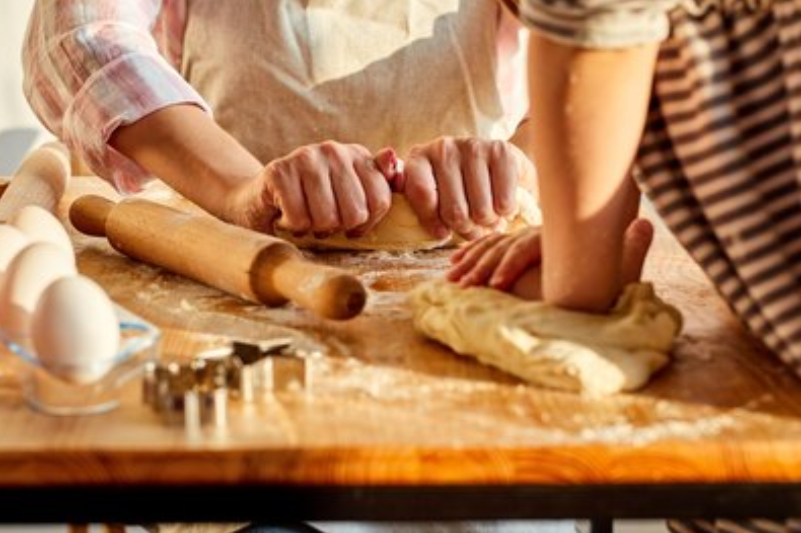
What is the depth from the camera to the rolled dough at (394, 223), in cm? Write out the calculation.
Edge pixels: (283, 237), (537, 208)
Real size across the view ≈ 21.9 cm
Size in the image = √((537 − 283)² + (237 − 208)²) = 256 px
Focal length ≈ 1410 px
Distance = focal length × real size / size in the image = 1410 × 21.9 / 256 = 120.6 cm
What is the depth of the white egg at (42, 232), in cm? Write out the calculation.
Edge pixels: (19, 210), (75, 257)
Real size across the view ≈ 5.2 cm
Size in the image = √((75 − 19)² + (257 − 210)²) = 73 px
Distance = focal length × real size / size in the image = 1410 × 5.2 / 73 = 100.4 cm
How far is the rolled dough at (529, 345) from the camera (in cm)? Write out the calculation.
Edge pixels: (414, 324), (682, 329)
Real size across the view ≈ 16.3 cm
Size in the image = √((682 − 414)² + (329 − 324)²) = 268 px
Distance = focal length × real size / size in the image = 1410 × 16.3 / 268 = 85.8 cm
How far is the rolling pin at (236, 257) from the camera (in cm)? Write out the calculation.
Edge pixels: (68, 205), (366, 304)
Real size across the view ≈ 23.3 cm
Size in the image = √((366 − 68)² + (304 − 205)²) = 314 px
Distance = focal length × real size / size in the image = 1410 × 23.3 / 314 = 104.6 cm
